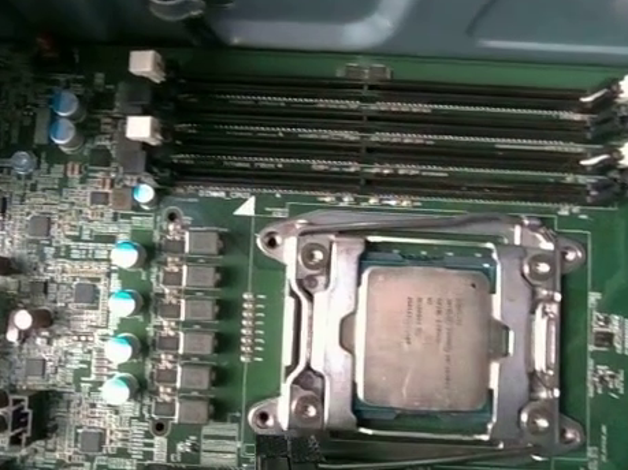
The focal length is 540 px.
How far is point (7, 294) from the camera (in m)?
0.17
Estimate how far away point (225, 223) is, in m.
0.17
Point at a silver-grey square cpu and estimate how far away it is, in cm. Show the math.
Location: (426, 338)
Opposite edges: (355, 338), (505, 338)
Span in the image = 505 - 355 = 150 px
Physical span ≈ 4.5 cm
Depth = focal length * physical span / span in the image = 540 * 4.5 / 150 = 16.2 cm
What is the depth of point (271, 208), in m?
0.17
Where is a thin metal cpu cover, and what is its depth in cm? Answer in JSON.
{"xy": [309, 327], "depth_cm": 16.5}
